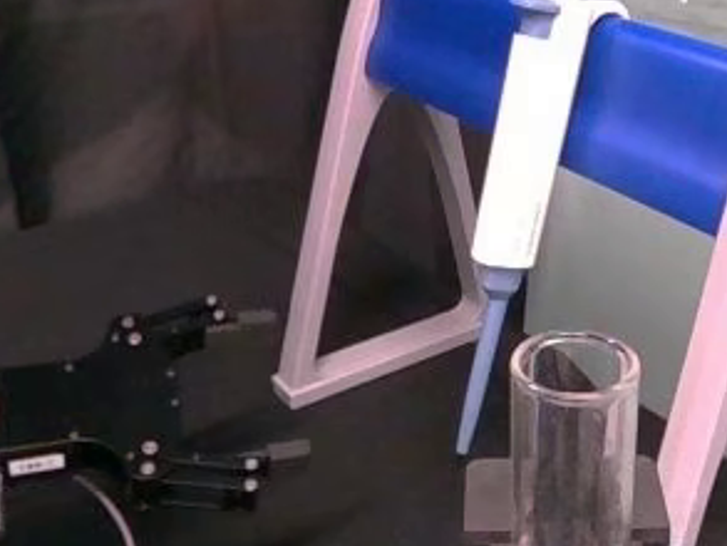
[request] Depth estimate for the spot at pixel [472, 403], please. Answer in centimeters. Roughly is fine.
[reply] 46 centimeters
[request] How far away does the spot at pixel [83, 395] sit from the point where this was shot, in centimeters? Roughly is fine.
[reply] 44 centimeters
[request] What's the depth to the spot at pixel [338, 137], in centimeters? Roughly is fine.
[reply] 56 centimeters
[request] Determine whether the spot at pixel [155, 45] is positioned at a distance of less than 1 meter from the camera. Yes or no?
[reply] yes
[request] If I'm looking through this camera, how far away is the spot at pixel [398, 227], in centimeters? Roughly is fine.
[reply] 103 centimeters
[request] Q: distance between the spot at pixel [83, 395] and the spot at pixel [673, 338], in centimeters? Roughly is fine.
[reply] 68 centimeters
